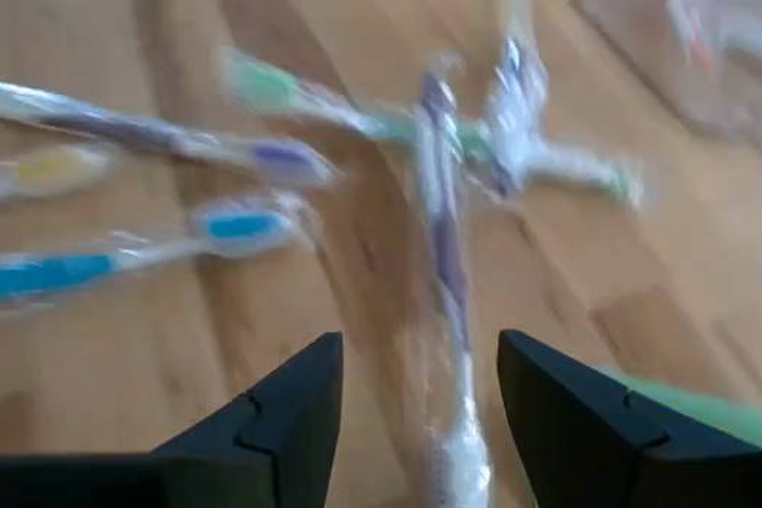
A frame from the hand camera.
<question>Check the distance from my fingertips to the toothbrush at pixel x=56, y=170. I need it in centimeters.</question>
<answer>approximately 16.9 cm</answer>
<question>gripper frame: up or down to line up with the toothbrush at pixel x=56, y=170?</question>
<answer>up</answer>
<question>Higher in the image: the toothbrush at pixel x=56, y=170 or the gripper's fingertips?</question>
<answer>the toothbrush at pixel x=56, y=170</answer>
